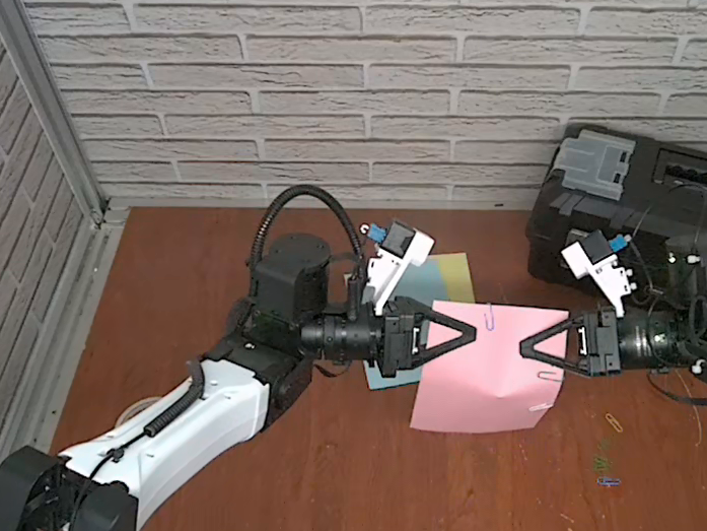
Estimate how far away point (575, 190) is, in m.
1.011
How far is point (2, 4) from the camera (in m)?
0.958
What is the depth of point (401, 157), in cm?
119.8
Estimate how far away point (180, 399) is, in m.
0.573
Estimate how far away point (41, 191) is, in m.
1.103
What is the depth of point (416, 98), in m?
1.114
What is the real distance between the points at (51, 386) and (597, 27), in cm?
91.7
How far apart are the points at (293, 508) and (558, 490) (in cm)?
33.1
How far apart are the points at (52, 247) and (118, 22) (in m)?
0.363
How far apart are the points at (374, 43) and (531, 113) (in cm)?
26.7
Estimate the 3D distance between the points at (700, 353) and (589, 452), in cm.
35.0
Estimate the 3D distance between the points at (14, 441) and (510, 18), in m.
0.897
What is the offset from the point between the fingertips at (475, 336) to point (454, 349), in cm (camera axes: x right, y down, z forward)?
-2.1, 1.3, 0.0
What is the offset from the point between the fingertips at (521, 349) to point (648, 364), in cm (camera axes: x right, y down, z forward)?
11.6, 1.0, -5.4
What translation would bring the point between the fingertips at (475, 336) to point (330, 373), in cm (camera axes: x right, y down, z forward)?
-14.8, 3.7, -0.2
